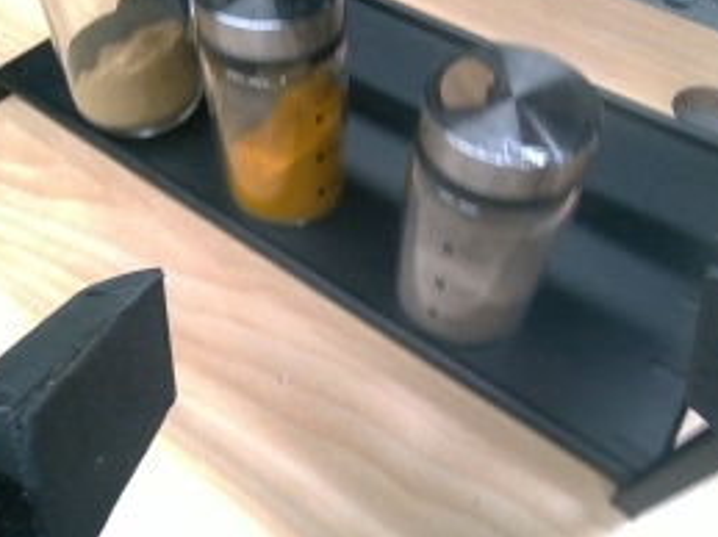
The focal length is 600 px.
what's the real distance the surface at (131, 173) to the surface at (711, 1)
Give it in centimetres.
approx. 187.7 centimetres

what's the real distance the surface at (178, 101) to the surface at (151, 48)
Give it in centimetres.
approx. 3.1 centimetres

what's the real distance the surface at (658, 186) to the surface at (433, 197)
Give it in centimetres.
approx. 16.1 centimetres

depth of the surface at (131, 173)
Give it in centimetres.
approx. 30.5 centimetres

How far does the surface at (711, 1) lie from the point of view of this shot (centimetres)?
approx. 164.7 centimetres

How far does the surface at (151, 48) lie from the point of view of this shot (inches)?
approx. 10.5 inches

